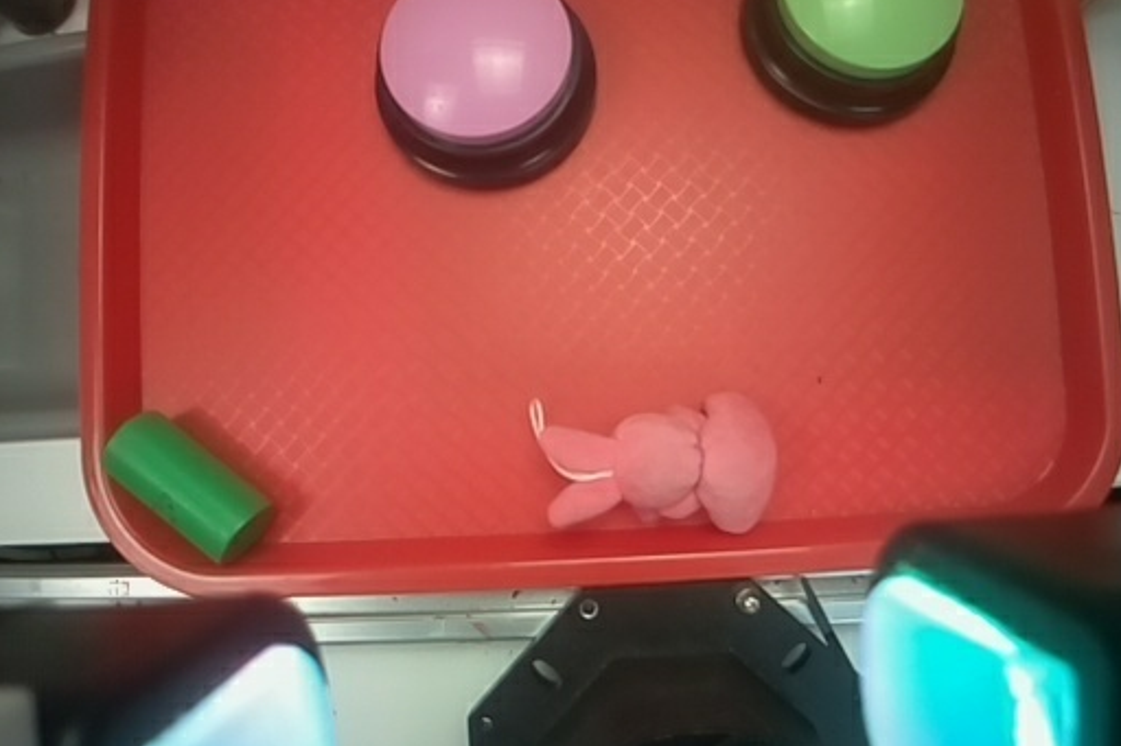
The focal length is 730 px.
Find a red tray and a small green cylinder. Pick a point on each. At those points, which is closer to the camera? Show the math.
Red tray: pixel (333, 259), depth ≈ 28.7 cm
Small green cylinder: pixel (189, 488), depth ≈ 25.7 cm
Compare the depths: 25.7 < 28.7
Answer: small green cylinder
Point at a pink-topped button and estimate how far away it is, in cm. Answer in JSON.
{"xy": [482, 66], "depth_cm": 25.2}
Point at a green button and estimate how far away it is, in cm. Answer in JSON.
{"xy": [865, 5], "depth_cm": 25.2}
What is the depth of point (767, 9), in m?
0.27
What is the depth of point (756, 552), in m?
0.26
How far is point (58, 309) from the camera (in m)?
0.30
